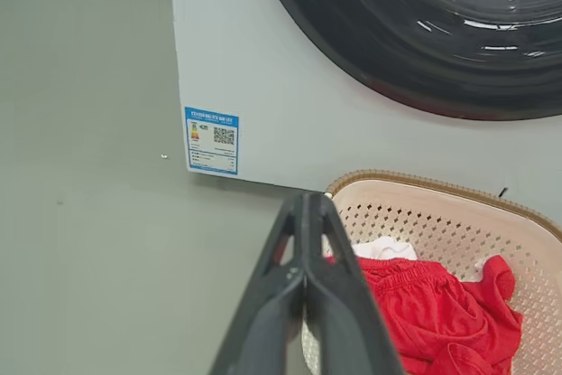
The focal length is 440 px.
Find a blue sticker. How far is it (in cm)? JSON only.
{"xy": [213, 126], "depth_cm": 55.7}
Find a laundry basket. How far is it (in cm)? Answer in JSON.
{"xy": [461, 226], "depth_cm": 52.9}
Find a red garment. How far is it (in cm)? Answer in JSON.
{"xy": [453, 321], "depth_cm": 46.9}
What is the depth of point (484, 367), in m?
0.457
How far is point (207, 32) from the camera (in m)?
0.464
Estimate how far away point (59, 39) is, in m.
0.827
